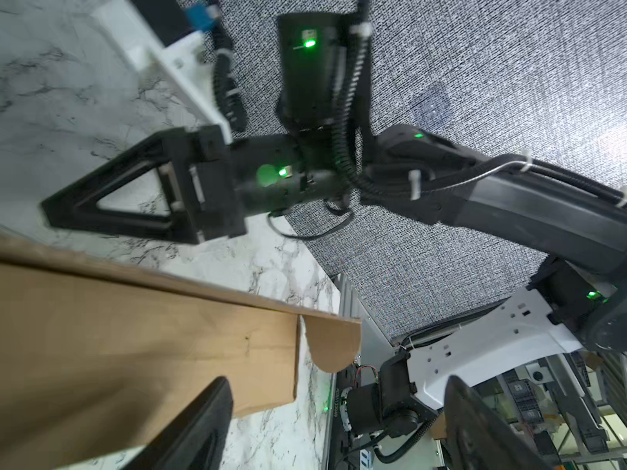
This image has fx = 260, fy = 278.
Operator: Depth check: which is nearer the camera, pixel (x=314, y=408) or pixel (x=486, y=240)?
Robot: Pixel (x=314, y=408)
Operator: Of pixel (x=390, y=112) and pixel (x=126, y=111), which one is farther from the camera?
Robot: Pixel (x=390, y=112)
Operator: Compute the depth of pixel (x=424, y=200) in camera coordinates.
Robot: Approx. 19cm
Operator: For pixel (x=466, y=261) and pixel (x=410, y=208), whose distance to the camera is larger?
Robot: Pixel (x=466, y=261)
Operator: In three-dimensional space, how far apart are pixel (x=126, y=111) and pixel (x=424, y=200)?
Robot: Approx. 34cm
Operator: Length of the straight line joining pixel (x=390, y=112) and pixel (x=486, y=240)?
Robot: Approx. 35cm
